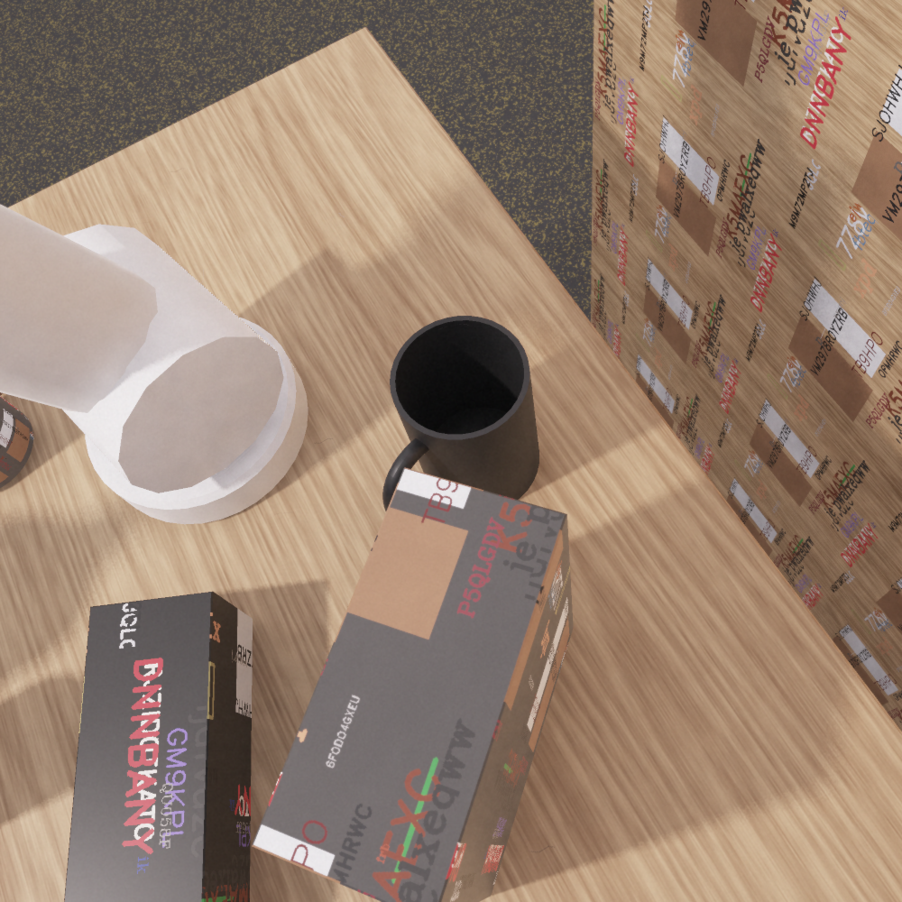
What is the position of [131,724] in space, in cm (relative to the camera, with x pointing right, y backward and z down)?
(-16.5, -45.5, 14.1)

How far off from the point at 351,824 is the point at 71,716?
301 millimetres

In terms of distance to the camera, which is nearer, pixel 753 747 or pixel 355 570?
pixel 753 747

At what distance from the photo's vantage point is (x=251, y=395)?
510 mm

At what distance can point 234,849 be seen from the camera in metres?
0.461

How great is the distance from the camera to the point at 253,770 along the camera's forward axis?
0.501m

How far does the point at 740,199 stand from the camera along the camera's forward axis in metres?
0.794

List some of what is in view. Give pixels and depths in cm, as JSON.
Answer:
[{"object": "box", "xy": [429, 699], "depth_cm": 31.4}]

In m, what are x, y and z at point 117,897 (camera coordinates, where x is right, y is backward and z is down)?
(-0.160, -0.422, 0.213)

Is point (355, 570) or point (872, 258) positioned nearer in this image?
point (355, 570)

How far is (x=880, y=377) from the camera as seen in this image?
736mm

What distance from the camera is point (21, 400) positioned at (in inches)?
24.76

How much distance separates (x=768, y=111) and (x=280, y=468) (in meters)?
0.471

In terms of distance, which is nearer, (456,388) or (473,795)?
(473,795)

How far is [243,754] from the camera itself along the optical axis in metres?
0.493

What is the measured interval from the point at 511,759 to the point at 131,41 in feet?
6.339

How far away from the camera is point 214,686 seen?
18.26 inches
